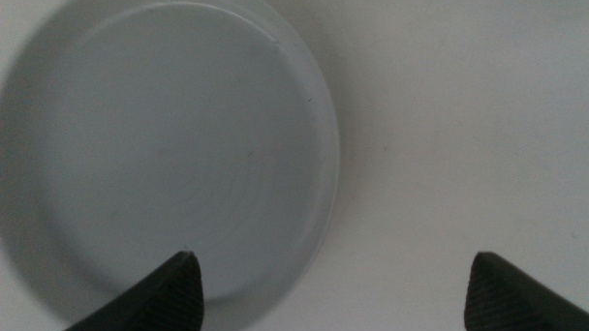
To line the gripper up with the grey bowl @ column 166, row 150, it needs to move 3.2 in left.
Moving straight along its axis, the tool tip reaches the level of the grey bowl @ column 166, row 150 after 4.8 in.
